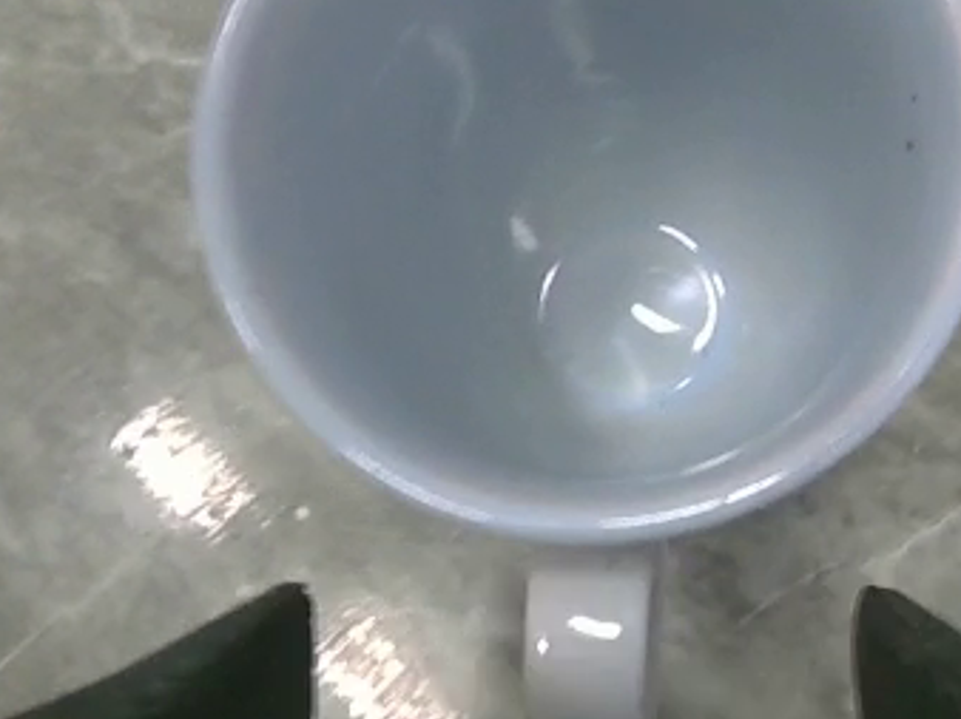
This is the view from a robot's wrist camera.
Prompt: whats the distance to the handle seen at 589,609 from the gripper fingers
Give it in centimeters.
Response: 2.9 centimeters.

Prompt: Please say distance from gripper finger tip until the mug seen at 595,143. Give it in centimeters.
Response: 6.7 centimeters.

